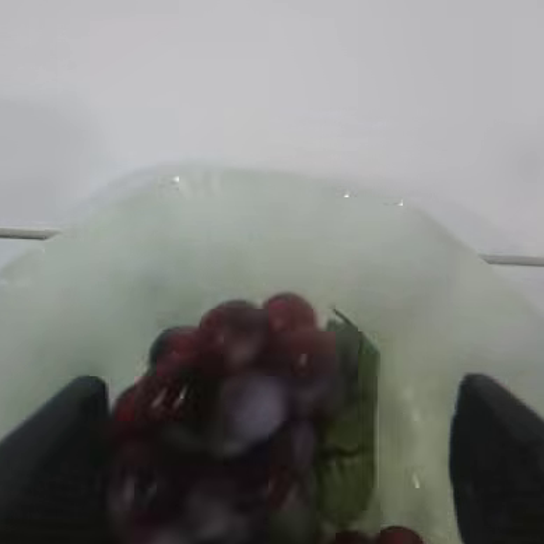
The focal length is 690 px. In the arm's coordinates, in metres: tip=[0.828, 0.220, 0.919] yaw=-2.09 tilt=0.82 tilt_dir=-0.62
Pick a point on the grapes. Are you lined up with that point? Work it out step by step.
Grapes: at (241, 403)
Going straight down, the gripper lands at: (248, 479)
Offset right in the picture ≈ -0.004 m
Offset up in the picture ≈ 0.016 m
Picture right, in the arm's axes = (cos(yaw), sin(yaw)) = (cos(-2.09), sin(-2.09)) = (-0.496, -0.868)
Picture up, in the arm's axes = (-sin(yaw), cos(yaw)) = (0.868, -0.496)
Move = offset right × picture right + offset up × picture up = -0.004 × (-0.496, -0.868) + 0.016 × (0.868, -0.496) = (0.016, -0.004) m
Goal = tip + move = (0.828, 0.220) + (0.016, -0.004) = (0.844, 0.216) m
Distance to move = √(0.016² + (-0.004)²) = 0.016 m
Lined up (within 0.02 m)? 0.016 < 0.02, so yes
